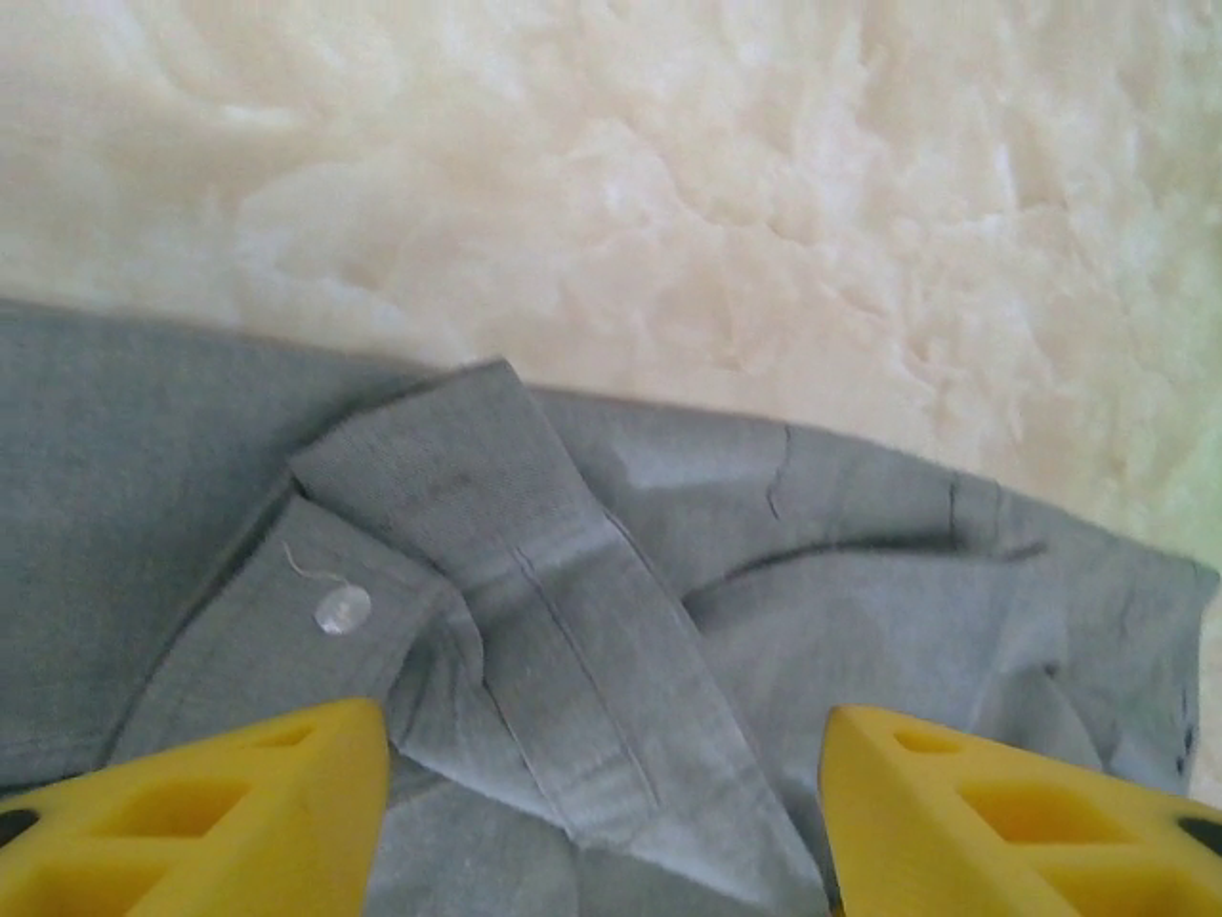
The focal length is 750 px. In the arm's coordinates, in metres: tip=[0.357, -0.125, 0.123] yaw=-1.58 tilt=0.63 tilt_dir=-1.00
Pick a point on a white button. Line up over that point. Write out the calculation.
White button: pixel (346, 606)
Where the gripper would land: (430, 597)
Error right in the image ~ -0.016 m
Error up in the image ~ 0.000 m
Image right, in the arm's axes = (cos(yaw), sin(yaw)) = (cos(-1.58), sin(-1.58)) = (-0.009, -1.000)
Image up, in the arm's axes = (-sin(yaw), cos(yaw)) = (1.000, -0.009)
Move = error right * image right + error up * image up = -0.016 * (-0.009, -1.000) + 0.000 * (1.000, -0.009) = (0.000, 0.016) m
Target = tip + move = (0.357, -0.125) + (0.000, 0.016) = (0.357, -0.109) m
Distance to move = sqrt(0.000**2 + 0.016**2) = 0.016 m
Lined up before the move (within 0.02 m)? 0.016 < 0.02, so yes
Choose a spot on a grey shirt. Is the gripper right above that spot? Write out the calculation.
Grey shirt: pixel (631, 600)
Where the gripper would land: (430, 597)
Error right in the image ~ 0.045 m
Error up in the image ~ -0.007 m
Image right, in the arm's axes = (cos(yaw), sin(yaw)) = (cos(-1.58), sin(-1.58)) = (-0.009, -1.000)
Image up, in the arm's axes = (-sin(yaw), cos(yaw)) = (1.000, -0.009)
Move = error right * image right + error up * image up = 0.045 * (-0.009, -1.000) + (-0.007) * (1.000, -0.009) = (-0.007, -0.045) m
Target = tip + move = (0.357, -0.125) + (-0.007, -0.045) = (0.350, -0.170) m
Distance to move = sqrt((-0.007)**2 + (-0.045)**2) = 0.046 m
Lined up (within 0.02 m)? 0.046 >= 0.02, so no
